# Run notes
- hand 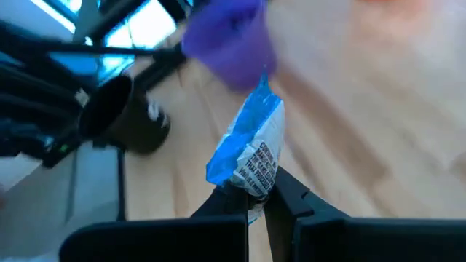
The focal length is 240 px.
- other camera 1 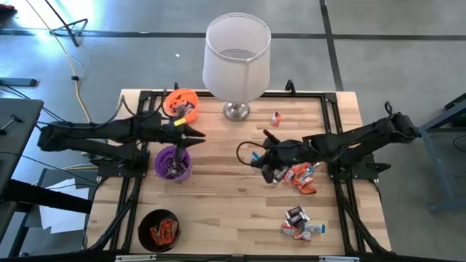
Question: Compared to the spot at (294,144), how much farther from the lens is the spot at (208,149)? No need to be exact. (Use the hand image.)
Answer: Just about 0.07 m.

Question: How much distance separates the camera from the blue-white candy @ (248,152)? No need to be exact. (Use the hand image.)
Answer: Somewhere near 0.06 m.

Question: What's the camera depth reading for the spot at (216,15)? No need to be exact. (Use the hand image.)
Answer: Somewhere near 0.44 m.

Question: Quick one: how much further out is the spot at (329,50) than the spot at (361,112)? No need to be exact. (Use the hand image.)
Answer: About 0.07 m.

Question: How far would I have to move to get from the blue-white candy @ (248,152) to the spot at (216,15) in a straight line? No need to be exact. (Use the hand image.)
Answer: Close to 0.44 m.

